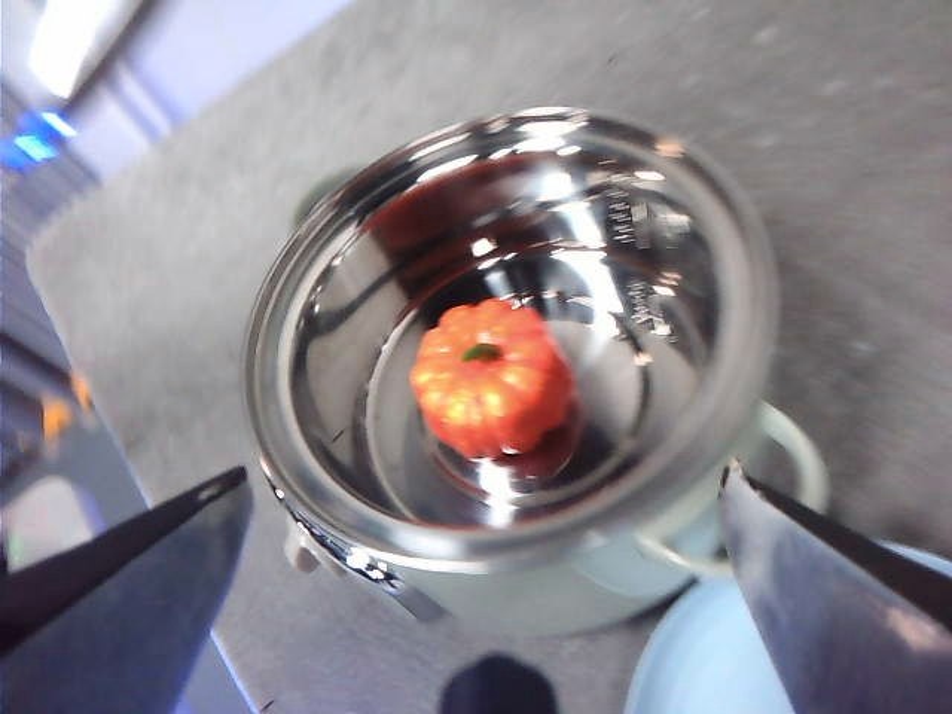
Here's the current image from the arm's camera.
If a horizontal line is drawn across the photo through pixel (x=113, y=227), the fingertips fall below it.
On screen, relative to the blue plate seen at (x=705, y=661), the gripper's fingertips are higher.
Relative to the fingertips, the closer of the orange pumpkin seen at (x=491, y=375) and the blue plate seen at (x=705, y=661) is the orange pumpkin.
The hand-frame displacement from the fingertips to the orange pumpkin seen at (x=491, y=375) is 0.1 inches to the right, 1.9 inches down and 6.6 inches forward.
